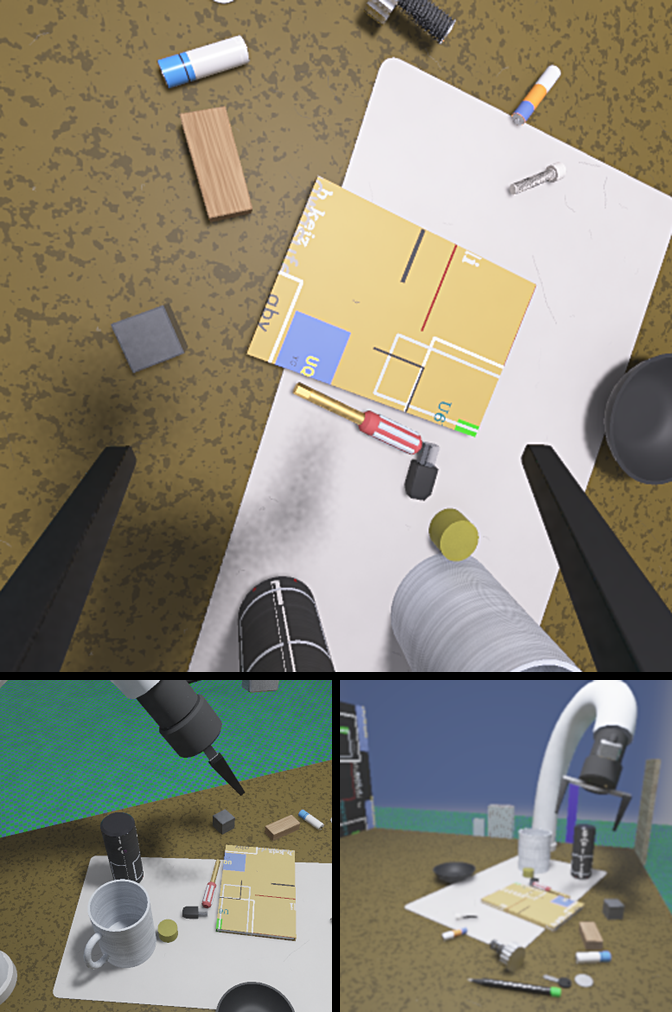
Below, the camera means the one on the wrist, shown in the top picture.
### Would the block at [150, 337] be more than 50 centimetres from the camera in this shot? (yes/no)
No.

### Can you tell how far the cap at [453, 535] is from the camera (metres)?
Approximately 0.319 metres.

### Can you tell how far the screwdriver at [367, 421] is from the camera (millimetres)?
Approximately 298 millimetres.

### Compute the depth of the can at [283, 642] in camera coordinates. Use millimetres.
Approximately 249 millimetres.

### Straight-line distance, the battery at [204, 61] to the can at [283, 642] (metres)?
Approximately 0.329 metres.

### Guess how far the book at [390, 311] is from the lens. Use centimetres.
Approximately 29.9 centimetres.

